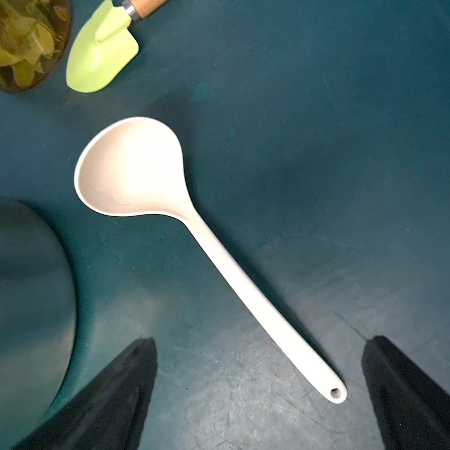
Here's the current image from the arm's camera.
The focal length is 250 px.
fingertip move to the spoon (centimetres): left by 11.3 / up by 1.9 / forward by 15.1
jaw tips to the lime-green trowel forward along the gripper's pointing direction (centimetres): 25.8
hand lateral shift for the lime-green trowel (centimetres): left by 16.6
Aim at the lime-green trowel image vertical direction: up
